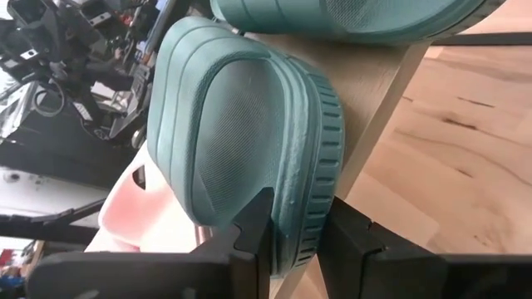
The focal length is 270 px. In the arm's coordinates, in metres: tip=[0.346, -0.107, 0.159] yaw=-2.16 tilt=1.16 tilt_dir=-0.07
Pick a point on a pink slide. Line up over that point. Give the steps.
Pink slide: pixel (131, 228)
Spot straight below the gripper: (450, 254)
Error right in the picture: about -0.183 m
Error up in the picture: about 0.024 m
Picture right, in the arm's axes = (cos(yaw), sin(yaw)) = (cos(-2.16), sin(-2.16)) = (-0.556, -0.831)
Picture up, in the arm's axes = (-sin(yaw), cos(yaw)) = (0.831, -0.556)
Move = error right * picture right + error up * picture up = -0.183 * (-0.556, -0.831) + 0.024 * (0.831, -0.556) = (0.122, 0.139) m
Goal = tip + move = (0.346, -0.107) + (0.122, 0.139) = (0.468, 0.032) m
Length of the move = sqrt(0.122^2 + 0.139^2) = 0.185 m
Lined up before the move (within 0.02 m)? 0.185 >= 0.02, so no
